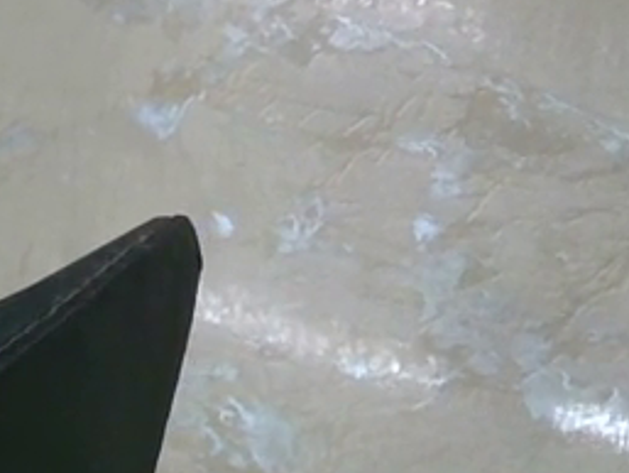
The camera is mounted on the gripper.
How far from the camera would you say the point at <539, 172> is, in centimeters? 30.2
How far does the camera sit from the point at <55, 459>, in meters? 0.106
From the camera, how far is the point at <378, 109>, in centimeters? 32.5
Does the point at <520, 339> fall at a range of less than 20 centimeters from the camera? No.
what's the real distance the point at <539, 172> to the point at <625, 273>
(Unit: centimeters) 4.1
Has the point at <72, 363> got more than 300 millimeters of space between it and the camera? No.
